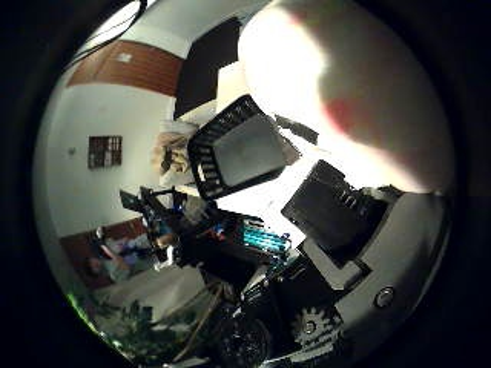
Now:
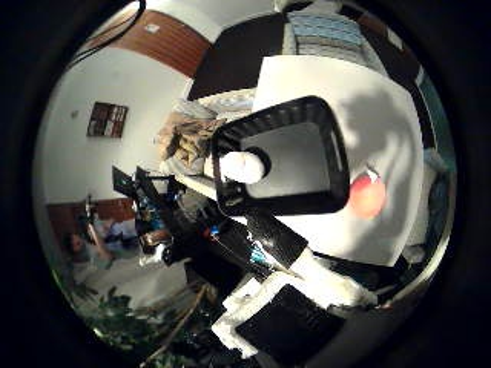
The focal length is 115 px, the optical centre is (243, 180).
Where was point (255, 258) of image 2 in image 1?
[248, 241]
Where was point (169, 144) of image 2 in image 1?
[163, 161]
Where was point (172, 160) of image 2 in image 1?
[169, 174]
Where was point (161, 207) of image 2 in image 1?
[167, 216]
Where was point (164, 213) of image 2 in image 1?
[170, 221]
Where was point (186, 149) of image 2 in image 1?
[178, 162]
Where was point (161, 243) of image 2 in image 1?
[170, 244]
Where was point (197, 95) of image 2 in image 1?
[181, 112]
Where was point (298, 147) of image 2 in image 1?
[253, 137]
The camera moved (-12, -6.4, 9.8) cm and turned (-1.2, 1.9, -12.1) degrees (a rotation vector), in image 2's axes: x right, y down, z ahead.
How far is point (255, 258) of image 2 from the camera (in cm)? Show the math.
In image 1: (248, 241)
Lens distortion: too large to triangulate
Estimated depth: about 49.9 cm
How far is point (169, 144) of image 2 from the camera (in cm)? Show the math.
In image 1: (163, 161)
Lens distortion: too large to triangulate
Estimated depth: about 70.4 cm
